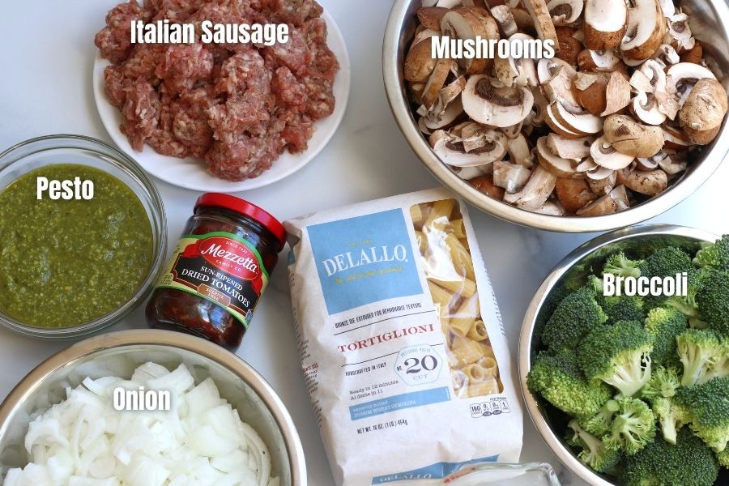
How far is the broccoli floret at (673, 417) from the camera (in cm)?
79.8
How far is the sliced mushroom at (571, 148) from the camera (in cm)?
83.8
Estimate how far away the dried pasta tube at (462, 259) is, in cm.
85.5
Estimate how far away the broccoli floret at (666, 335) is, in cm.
81.8
